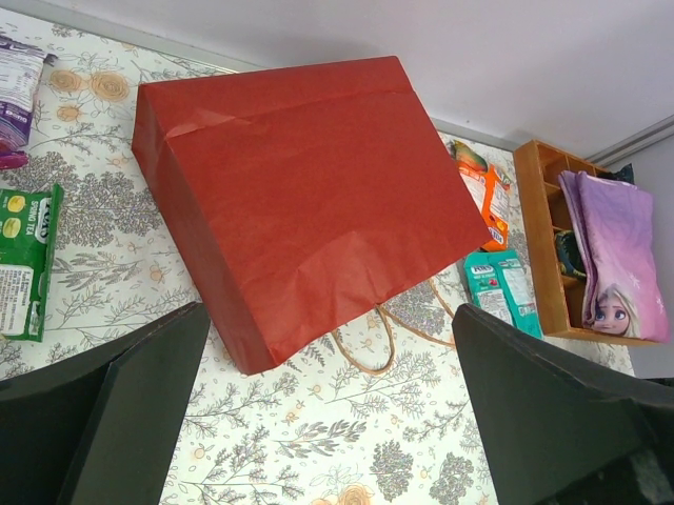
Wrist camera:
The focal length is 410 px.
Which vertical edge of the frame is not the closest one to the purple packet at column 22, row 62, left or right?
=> Right
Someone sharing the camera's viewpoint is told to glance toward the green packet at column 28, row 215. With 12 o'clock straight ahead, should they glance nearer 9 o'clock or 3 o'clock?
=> 9 o'clock
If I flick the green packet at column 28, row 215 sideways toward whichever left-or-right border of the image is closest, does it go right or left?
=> Left
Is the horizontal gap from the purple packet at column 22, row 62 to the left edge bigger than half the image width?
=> No
